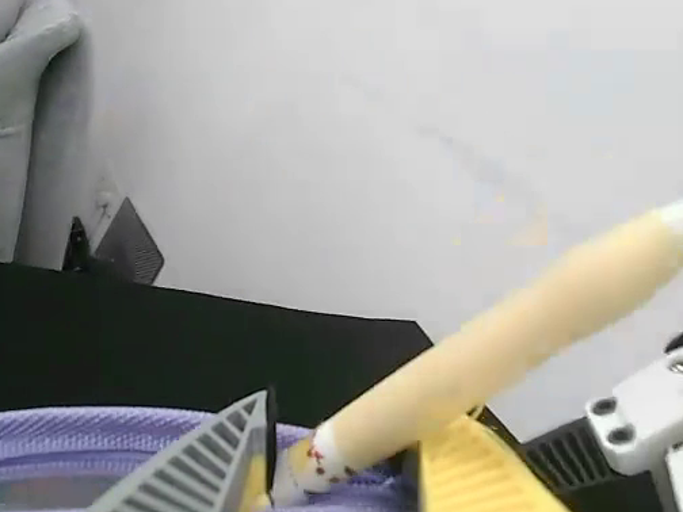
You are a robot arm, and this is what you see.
The distance between the lens and point (460,481) is 94 mm.
The camera is separated from point (278,153) by 929 mm.
The camera sees point (447,84) at a depth of 752 mm.
The offset in depth of point (133,239) relative to point (503,123) is 433 mm.
Behind point (521,104), at a greater camera distance, sits point (206,88), by 321 mm.
